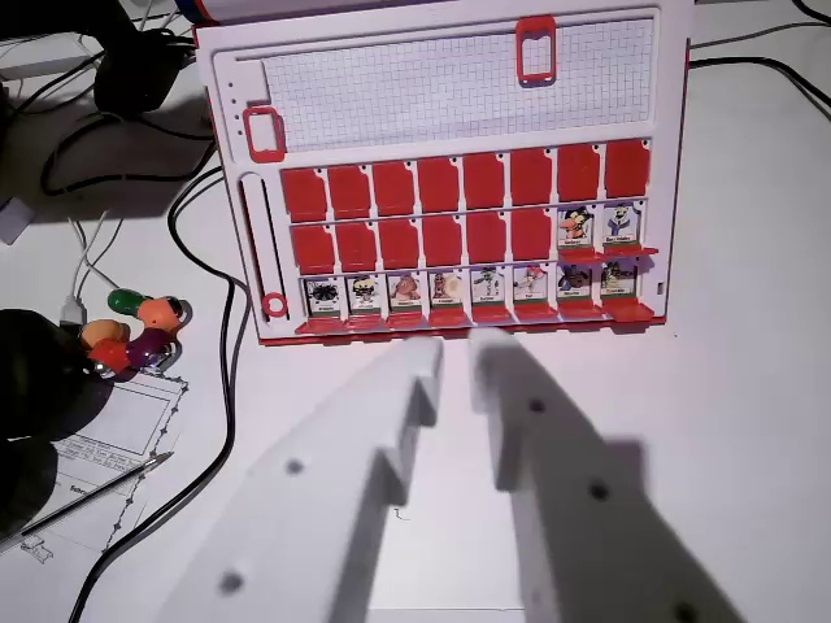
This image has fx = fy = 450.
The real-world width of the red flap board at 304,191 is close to 0.03 meters.
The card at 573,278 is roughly 0.02 meters across.
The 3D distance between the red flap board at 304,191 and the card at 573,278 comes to 0.20 meters.
